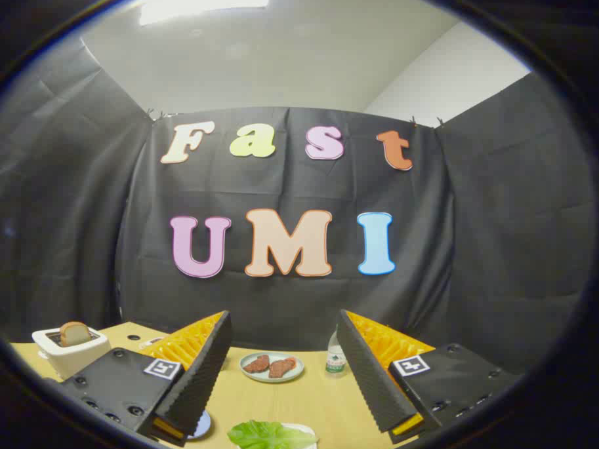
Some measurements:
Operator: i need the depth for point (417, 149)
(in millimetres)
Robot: ~950 millimetres
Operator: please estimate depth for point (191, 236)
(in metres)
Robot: ~0.870 metres
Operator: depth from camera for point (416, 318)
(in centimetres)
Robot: ~76.9 centimetres
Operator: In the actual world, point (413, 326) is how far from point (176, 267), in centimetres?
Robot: ~110.8 centimetres
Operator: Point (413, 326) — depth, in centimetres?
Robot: ~76.8 centimetres
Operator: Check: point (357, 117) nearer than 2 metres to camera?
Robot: yes
